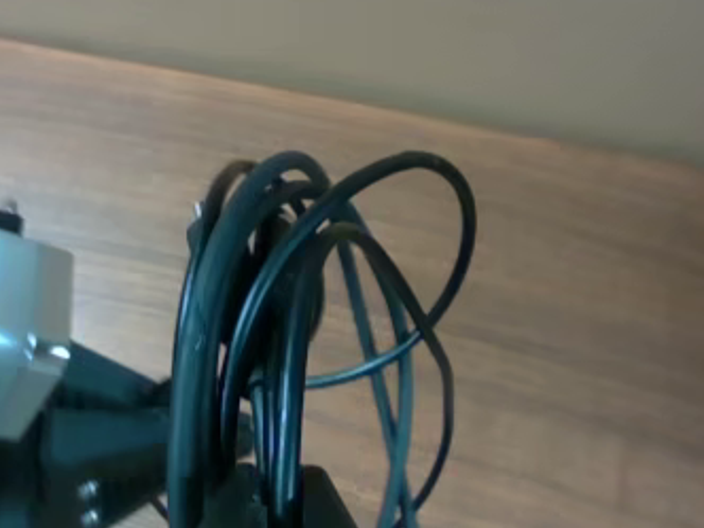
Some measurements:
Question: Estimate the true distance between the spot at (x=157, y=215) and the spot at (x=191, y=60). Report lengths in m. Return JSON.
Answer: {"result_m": 0.20}

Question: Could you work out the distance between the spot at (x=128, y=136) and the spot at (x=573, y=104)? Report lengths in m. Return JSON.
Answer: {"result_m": 0.43}

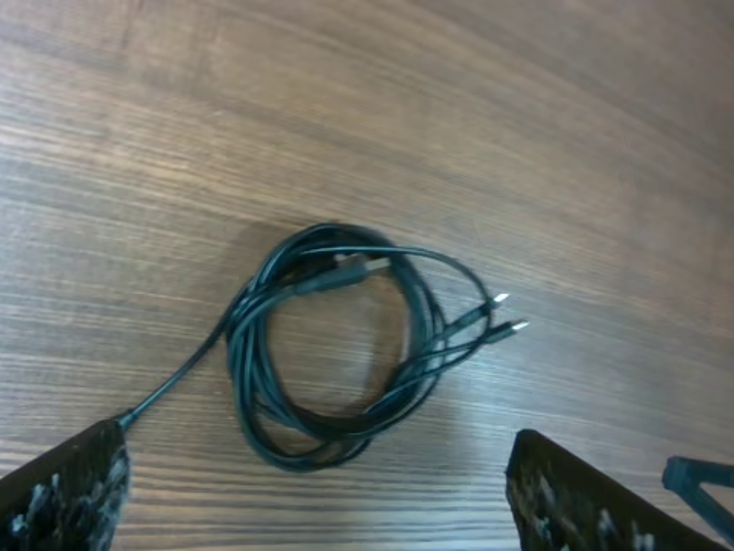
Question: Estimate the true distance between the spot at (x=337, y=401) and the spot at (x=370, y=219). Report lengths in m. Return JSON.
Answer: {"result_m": 0.10}

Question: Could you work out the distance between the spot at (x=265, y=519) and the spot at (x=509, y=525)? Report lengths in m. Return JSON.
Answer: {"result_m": 0.17}

